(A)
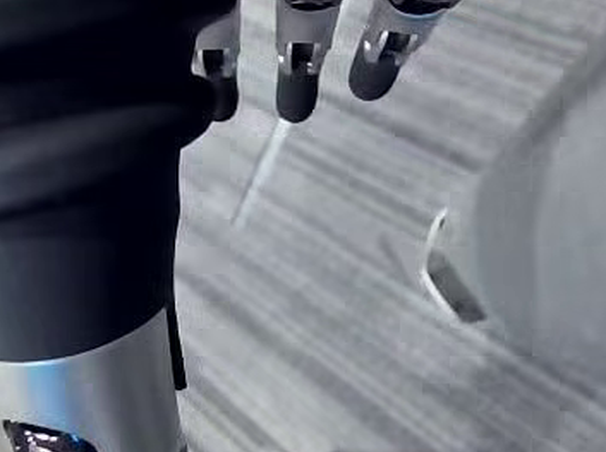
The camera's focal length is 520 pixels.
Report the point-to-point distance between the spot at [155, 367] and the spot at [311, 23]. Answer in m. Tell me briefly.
~0.109 m

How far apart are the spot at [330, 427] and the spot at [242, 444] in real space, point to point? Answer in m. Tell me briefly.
roughly 0.130 m

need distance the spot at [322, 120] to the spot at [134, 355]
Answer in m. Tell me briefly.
0.593 m or so.

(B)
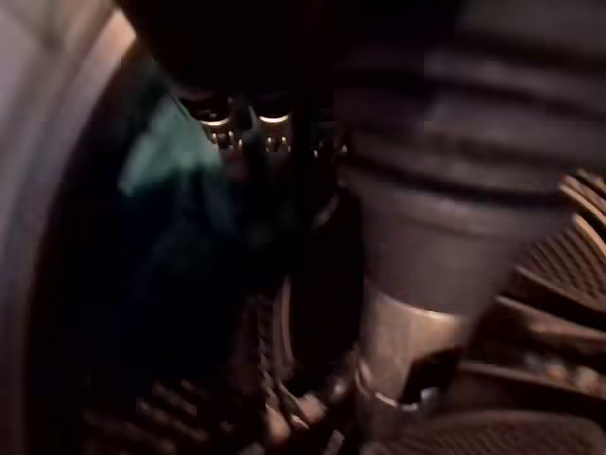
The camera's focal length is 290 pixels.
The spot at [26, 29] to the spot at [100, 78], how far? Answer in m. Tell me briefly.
Somewhere around 0.035 m.

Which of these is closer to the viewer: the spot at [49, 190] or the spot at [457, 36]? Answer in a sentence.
The spot at [457, 36] is closer to the camera.

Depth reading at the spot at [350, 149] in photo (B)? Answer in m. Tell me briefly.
0.056 m.

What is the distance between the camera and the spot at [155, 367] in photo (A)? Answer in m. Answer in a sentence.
It's about 0.063 m away.

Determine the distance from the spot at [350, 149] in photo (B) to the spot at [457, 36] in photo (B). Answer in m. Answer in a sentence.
It comes to 0.023 m.

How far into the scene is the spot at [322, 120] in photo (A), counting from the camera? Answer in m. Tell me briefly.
Looks like 0.634 m.

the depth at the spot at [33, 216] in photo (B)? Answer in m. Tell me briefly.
Estimated at 0.086 m.

